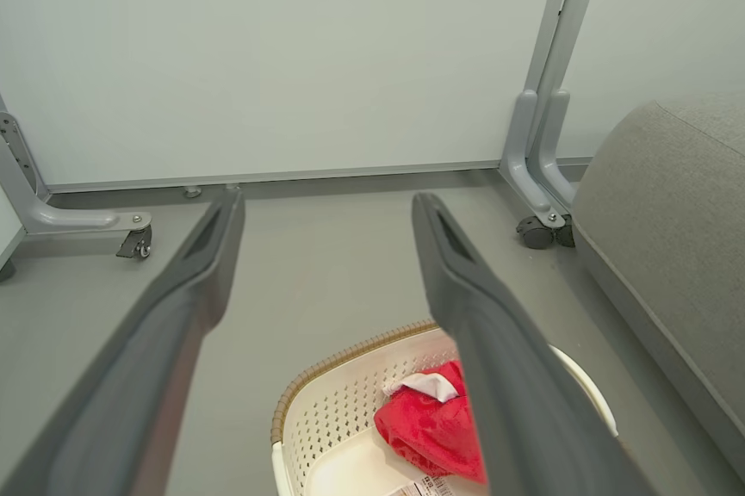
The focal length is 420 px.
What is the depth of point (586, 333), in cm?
67.4
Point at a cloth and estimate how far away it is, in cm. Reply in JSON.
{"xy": [424, 424], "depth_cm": 47.9}
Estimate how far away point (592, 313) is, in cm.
70.3
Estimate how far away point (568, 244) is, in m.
0.811
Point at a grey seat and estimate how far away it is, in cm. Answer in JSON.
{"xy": [718, 213], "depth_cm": 45.3}
